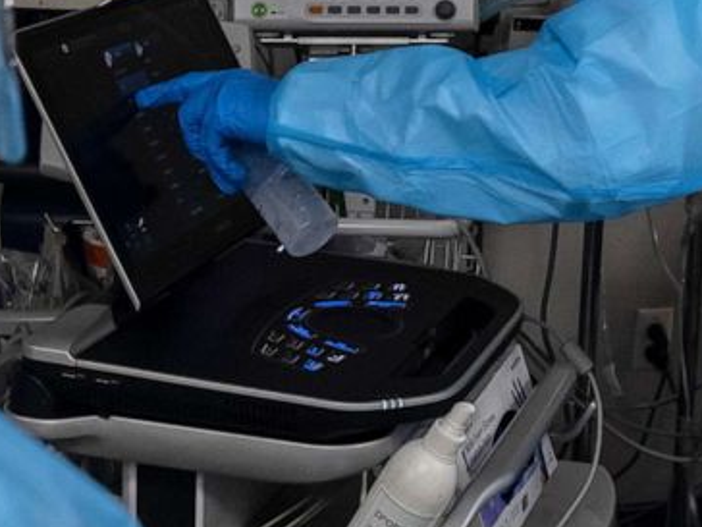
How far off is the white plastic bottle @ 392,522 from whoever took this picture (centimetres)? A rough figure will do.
Approx. 178 cm
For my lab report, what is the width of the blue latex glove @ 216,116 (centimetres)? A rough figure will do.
Approx. 10 cm
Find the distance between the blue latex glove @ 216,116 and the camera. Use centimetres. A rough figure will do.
Approx. 197 cm
